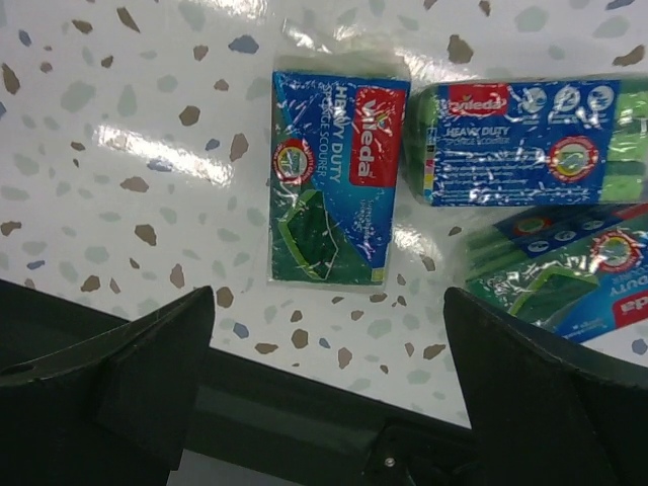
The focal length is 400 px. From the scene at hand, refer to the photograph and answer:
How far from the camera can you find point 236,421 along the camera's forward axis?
0.35 metres

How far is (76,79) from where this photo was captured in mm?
271

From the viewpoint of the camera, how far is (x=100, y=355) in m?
0.08

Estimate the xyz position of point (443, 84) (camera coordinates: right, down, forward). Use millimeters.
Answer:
(56, -82, 198)

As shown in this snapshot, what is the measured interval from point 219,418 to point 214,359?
0.06 m

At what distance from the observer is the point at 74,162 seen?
29.0 cm

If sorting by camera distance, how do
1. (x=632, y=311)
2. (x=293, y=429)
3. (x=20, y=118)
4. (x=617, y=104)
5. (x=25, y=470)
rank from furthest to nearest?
(x=293, y=429), (x=20, y=118), (x=632, y=311), (x=617, y=104), (x=25, y=470)

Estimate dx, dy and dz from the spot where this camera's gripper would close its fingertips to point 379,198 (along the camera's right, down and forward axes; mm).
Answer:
(28, -46, 75)

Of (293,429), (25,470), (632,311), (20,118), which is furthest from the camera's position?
(293,429)

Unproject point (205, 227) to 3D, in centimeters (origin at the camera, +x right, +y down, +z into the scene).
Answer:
(-9.6, -1.7, 30.2)

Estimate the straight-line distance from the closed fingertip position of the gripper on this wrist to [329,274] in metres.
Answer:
0.09

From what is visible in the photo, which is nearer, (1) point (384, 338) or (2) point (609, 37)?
(2) point (609, 37)

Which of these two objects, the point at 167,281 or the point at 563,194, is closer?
the point at 563,194

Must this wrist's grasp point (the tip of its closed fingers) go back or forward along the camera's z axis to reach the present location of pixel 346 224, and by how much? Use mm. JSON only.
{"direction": "forward", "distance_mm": 80}

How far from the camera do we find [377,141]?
0.21 metres

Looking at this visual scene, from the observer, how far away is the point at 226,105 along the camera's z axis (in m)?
0.27

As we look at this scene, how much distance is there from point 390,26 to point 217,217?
0.582 feet

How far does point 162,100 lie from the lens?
0.27 meters

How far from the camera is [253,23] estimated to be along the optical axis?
0.839 ft

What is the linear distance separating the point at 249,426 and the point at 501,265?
0.847 feet

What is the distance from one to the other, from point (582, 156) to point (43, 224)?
37.2cm

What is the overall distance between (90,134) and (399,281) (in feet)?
0.83

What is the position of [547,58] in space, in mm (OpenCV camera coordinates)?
(140, -124, 255)

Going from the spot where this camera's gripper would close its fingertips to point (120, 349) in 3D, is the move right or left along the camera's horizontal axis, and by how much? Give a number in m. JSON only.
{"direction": "left", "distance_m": 0.045}

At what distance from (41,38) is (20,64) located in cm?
2.4

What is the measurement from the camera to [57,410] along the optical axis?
0.212ft

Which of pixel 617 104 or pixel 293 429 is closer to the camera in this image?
pixel 617 104
